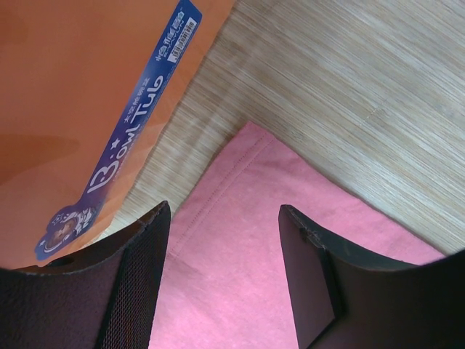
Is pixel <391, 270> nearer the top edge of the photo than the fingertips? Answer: No.
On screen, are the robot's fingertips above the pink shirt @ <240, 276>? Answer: Yes.
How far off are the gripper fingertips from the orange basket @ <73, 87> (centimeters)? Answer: Looks like 9.3 centimetres.
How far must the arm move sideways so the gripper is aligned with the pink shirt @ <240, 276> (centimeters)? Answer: That's 0.9 centimetres to the right.
